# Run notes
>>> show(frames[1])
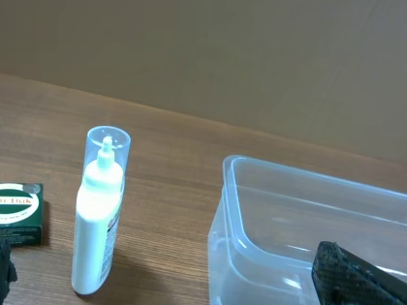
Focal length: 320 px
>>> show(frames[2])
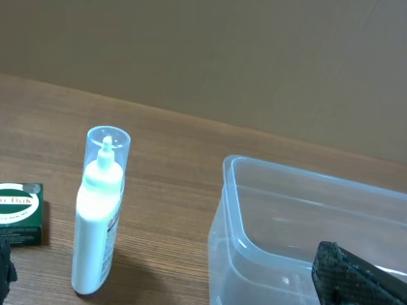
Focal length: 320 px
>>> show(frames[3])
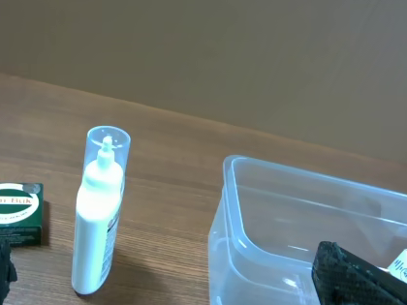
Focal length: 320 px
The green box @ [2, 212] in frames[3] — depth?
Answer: roughly 26.0 cm
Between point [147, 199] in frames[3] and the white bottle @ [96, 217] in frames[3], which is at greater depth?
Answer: point [147, 199] in frames[3]
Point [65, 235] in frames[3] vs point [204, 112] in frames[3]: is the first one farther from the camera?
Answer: nope
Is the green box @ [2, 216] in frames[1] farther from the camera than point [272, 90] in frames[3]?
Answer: nope
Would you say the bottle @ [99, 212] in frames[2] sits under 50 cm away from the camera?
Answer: yep
